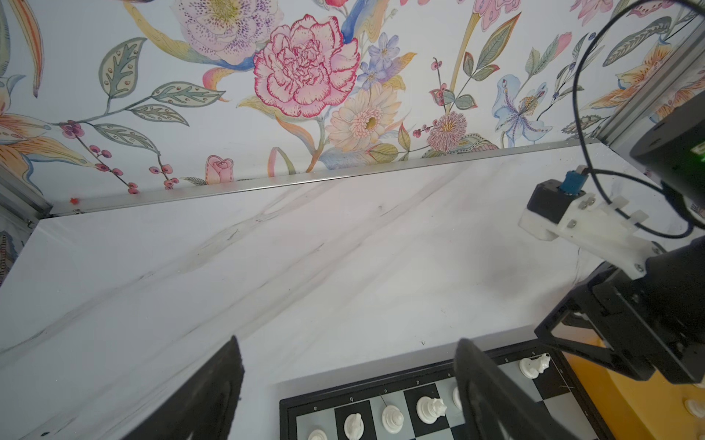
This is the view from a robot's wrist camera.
Could you tell me how far apart point 194,65 and point 109,406 really are? No need to be exact. 37 cm.
Tell me the distance between point 396,189 and point 198,240. No need to be exact. 33 cm.
For this image, determine the depth of point 396,189. No need to be exact. 45 cm.
Work out how far point 450,245 is from point 242,335. No need to be exact. 31 cm.
Say whether point 450,245 sits closer to the lens than point 109,406 does. No.
how much farther is point 198,240 compared to point 242,335
No need to be exact. 7 cm.
